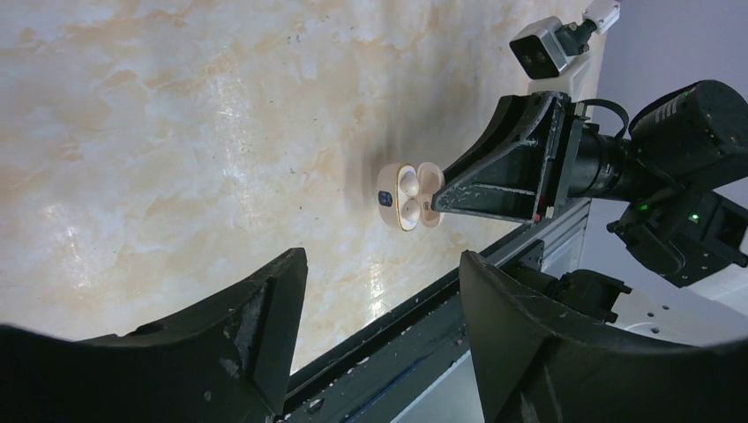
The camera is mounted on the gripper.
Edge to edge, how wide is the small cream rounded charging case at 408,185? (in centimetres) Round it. It measures about 4cm.
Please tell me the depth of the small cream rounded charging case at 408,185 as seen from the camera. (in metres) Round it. Somewhere near 0.29m.
